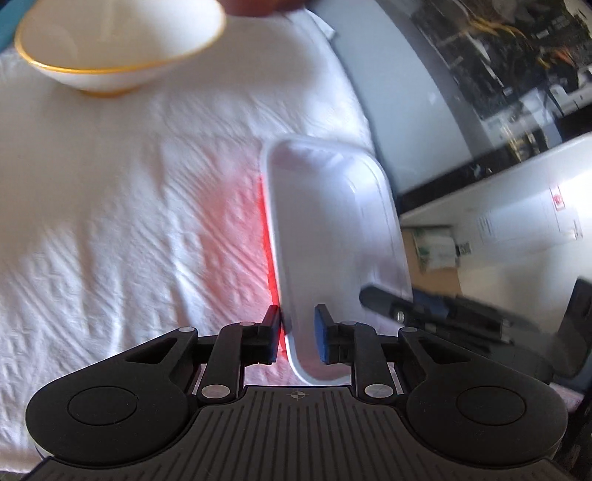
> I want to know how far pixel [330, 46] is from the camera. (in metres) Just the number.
0.271
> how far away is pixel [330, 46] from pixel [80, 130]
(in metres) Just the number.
0.282
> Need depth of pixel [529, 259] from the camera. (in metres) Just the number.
0.272
